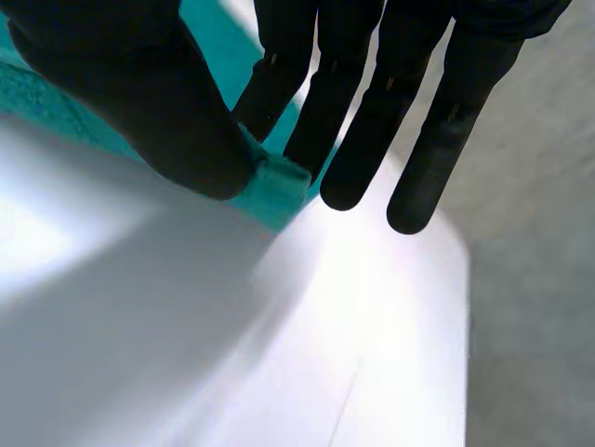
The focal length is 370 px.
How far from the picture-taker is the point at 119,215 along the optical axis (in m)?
0.219

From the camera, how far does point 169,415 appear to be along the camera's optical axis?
186 millimetres

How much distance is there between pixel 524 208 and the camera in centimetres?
55.8

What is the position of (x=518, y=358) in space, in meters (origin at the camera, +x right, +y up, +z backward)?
(0.401, -0.246, -0.650)

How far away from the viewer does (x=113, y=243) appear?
205 mm

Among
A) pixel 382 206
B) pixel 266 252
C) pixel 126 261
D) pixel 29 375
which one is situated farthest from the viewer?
pixel 382 206

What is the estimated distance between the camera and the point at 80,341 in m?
0.173

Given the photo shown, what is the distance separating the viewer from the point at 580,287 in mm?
564

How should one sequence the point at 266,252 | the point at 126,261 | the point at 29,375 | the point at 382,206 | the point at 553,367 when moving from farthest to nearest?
the point at 553,367
the point at 382,206
the point at 266,252
the point at 126,261
the point at 29,375

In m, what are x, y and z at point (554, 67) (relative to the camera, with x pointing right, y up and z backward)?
(0.346, 0.203, -0.482)

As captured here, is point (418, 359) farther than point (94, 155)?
Yes

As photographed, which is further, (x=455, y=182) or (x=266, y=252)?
(x=455, y=182)

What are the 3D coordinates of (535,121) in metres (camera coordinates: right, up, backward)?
(0.340, 0.139, -0.512)

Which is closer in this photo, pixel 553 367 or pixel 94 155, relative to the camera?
pixel 94 155

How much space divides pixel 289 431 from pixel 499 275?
0.521 metres

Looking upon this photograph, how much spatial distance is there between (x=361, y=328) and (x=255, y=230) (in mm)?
129

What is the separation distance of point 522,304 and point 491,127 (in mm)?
306

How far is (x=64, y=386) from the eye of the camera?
16.2 cm

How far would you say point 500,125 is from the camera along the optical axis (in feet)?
1.747

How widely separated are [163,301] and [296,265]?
12.1 centimetres

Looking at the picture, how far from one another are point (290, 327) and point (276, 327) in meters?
0.013

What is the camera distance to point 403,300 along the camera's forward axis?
391 millimetres

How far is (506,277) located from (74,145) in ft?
2.101
